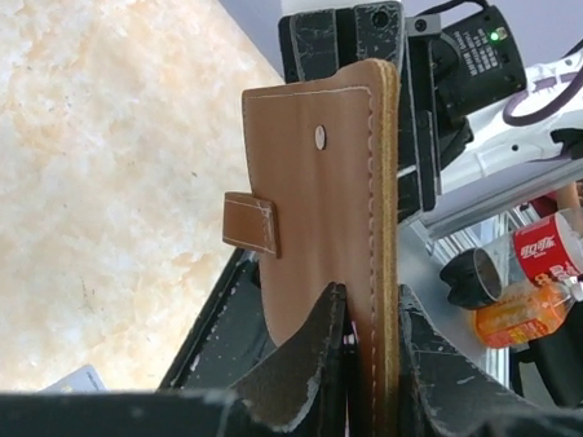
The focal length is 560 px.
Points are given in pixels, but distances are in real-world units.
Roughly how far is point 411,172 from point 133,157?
0.382 m

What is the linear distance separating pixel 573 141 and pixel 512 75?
25.6 cm

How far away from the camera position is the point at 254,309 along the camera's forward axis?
24.06 inches

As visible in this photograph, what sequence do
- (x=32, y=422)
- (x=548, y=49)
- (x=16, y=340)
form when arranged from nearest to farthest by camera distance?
(x=32, y=422)
(x=16, y=340)
(x=548, y=49)

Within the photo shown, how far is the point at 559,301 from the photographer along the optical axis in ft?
2.936

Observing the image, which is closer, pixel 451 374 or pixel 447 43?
pixel 451 374

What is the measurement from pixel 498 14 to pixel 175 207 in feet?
1.239

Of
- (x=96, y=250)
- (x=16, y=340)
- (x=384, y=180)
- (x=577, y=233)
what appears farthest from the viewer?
(x=577, y=233)

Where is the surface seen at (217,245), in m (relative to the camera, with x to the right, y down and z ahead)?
(-0.076, 0.028, 0.614)

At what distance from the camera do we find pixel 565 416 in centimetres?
3.7

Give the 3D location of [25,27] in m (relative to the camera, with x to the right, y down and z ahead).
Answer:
(-0.240, -0.174, 0.545)

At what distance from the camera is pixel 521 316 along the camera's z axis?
91.5 centimetres

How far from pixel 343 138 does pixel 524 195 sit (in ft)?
2.826

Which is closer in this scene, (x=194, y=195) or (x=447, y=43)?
(x=447, y=43)

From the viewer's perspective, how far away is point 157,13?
0.692 meters

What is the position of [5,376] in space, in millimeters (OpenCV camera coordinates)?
(-196, 110, 416)

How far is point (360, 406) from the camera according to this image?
0.380ft

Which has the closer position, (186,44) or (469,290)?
(186,44)

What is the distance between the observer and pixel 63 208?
500 millimetres

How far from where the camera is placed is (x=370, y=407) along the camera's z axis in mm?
111

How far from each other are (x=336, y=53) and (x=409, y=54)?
45mm

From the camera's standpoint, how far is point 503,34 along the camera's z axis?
31.7 centimetres

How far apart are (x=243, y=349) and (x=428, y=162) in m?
0.367
